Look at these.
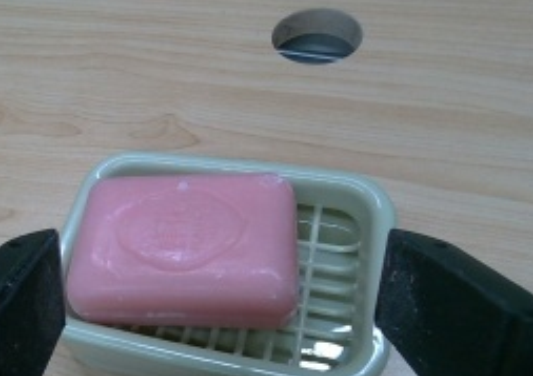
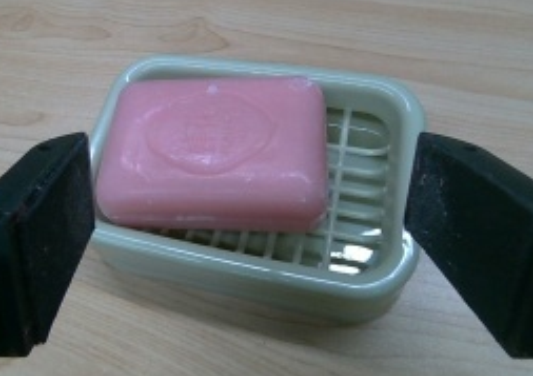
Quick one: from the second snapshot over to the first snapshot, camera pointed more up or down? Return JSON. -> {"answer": "up"}
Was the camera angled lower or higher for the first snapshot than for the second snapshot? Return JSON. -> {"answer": "higher"}
